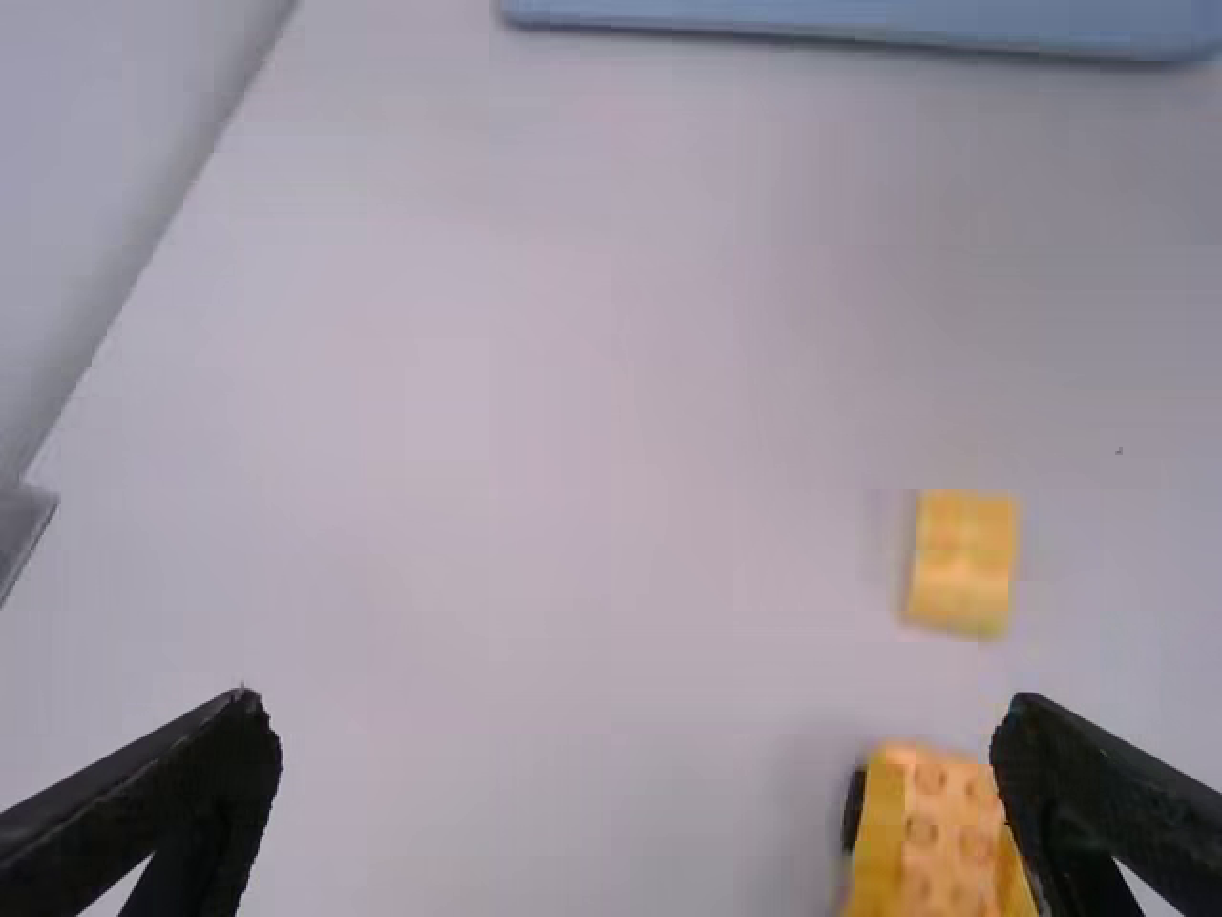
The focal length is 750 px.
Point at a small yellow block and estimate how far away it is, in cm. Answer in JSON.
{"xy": [965, 530], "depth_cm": 26.0}
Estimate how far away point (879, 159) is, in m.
0.35
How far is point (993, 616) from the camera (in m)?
0.25
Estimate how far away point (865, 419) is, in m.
0.30
